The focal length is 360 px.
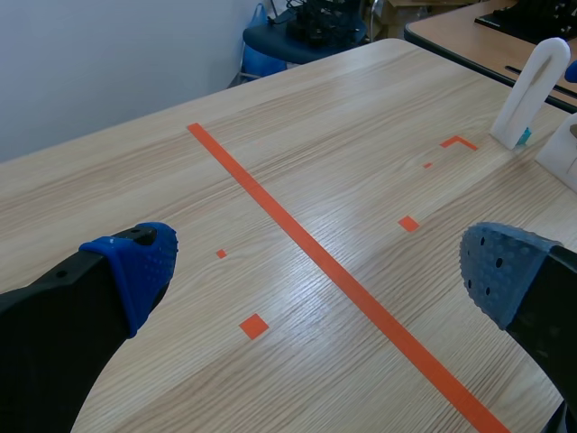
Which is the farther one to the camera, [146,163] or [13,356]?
[146,163]

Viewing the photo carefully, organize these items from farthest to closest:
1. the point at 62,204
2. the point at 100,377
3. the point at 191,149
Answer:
the point at 191,149
the point at 62,204
the point at 100,377

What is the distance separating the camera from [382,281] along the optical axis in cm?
35.9

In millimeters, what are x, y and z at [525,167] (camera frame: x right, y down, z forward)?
(327, -78, 491)

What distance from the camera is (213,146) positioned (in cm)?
49.4

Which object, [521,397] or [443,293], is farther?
[443,293]

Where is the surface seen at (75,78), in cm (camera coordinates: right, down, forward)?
(-68.1, -45.7, 110.3)

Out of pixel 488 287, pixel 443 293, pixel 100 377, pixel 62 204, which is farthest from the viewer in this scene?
pixel 62 204

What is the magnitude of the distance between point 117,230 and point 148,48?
1.16 m

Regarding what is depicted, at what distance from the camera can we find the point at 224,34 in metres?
1.61

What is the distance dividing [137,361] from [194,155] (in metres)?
0.28

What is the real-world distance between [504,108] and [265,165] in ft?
1.17

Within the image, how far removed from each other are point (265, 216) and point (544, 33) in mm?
871

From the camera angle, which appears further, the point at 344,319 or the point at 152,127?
the point at 152,127

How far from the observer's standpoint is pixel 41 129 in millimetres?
1074

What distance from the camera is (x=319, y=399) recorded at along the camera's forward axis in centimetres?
28.4

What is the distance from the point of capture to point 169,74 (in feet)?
4.64

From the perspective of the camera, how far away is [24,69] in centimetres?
98.2

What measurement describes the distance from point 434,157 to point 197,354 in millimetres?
398

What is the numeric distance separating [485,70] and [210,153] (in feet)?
1.85

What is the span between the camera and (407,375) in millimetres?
299

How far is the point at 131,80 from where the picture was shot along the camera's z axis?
4.192ft

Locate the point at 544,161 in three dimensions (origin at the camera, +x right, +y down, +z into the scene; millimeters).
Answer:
(352, -87, 489)
